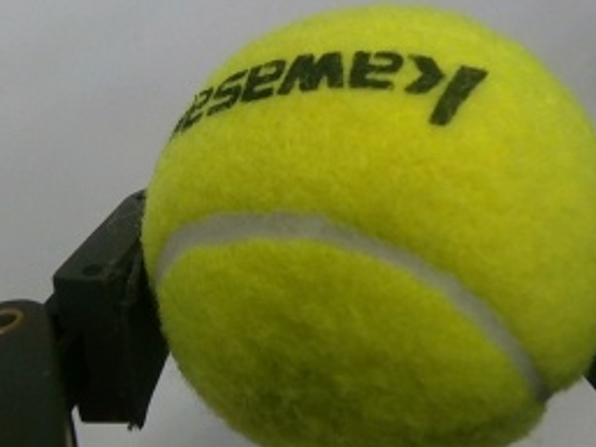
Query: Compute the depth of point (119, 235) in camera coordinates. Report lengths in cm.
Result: 8.4 centimetres.
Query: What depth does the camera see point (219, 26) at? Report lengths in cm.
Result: Around 25.4 centimetres.
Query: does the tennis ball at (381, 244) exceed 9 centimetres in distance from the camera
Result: no
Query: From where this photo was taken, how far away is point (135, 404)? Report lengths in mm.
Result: Point (135, 404) sits about 78 millimetres away.
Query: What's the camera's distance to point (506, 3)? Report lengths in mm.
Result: I'd say 308 millimetres.
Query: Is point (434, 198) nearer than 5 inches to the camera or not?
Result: yes
